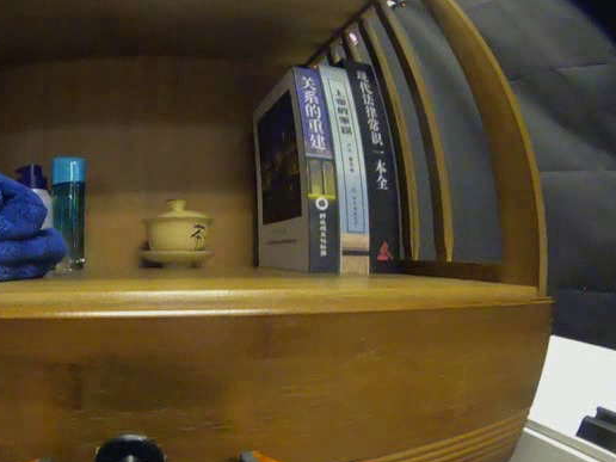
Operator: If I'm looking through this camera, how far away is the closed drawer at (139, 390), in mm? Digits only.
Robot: 132
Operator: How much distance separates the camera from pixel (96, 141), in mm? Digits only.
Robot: 492
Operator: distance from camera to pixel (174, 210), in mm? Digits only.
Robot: 445
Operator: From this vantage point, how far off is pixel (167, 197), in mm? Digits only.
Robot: 521
